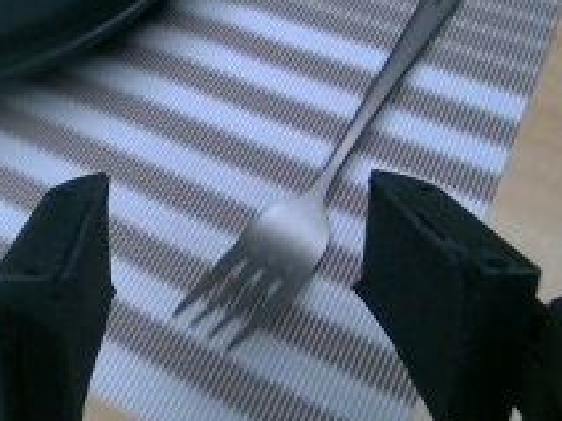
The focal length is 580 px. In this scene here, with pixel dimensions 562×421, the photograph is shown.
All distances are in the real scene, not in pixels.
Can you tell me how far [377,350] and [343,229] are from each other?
0.122 ft

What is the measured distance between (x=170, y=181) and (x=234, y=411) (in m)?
0.07

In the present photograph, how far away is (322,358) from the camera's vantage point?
165mm

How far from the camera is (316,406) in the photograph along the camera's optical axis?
159mm

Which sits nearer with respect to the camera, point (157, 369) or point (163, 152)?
point (157, 369)

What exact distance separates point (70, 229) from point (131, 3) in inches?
5.19

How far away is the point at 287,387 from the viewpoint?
0.529 feet

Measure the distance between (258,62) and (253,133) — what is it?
1.24 inches

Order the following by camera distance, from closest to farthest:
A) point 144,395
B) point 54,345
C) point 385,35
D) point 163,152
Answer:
1. point 54,345
2. point 144,395
3. point 163,152
4. point 385,35

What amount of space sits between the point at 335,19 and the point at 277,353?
5.03 inches

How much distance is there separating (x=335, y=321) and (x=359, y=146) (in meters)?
0.06

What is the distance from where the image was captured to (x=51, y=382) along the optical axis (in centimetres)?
7.0

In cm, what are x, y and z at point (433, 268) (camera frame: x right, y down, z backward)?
(2.0, 0.8, -8.4)

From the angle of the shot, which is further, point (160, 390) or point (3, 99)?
point (3, 99)

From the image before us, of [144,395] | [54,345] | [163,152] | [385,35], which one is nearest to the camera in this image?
[54,345]

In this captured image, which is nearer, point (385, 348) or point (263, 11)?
point (385, 348)

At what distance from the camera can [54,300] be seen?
0.220 feet

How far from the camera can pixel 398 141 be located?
0.648 ft

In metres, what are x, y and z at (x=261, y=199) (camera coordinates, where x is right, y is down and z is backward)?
(-0.007, -0.004, -0.186)

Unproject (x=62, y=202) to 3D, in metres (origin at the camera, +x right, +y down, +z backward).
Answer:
(-0.034, -0.001, -0.087)

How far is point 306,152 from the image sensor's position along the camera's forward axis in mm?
194

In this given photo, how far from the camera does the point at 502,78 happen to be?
21.1cm

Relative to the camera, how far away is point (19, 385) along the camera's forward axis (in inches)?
2.75
